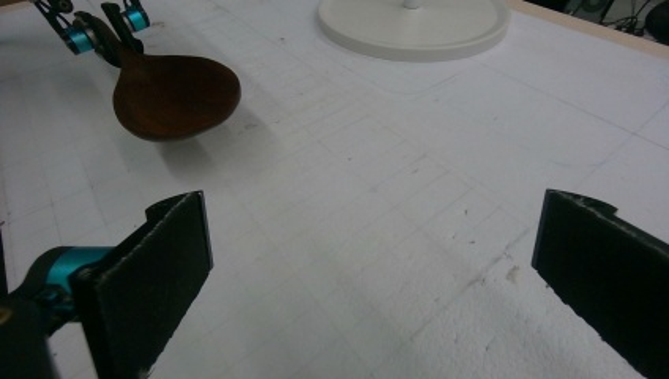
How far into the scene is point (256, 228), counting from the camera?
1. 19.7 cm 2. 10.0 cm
1.
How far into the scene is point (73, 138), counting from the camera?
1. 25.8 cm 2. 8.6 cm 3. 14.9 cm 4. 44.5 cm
1.
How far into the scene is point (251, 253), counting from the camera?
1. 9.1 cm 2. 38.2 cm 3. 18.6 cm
3.
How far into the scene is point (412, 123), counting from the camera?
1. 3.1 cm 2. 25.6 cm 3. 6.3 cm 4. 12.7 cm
2.
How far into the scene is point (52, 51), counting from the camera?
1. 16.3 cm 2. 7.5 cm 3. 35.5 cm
3.
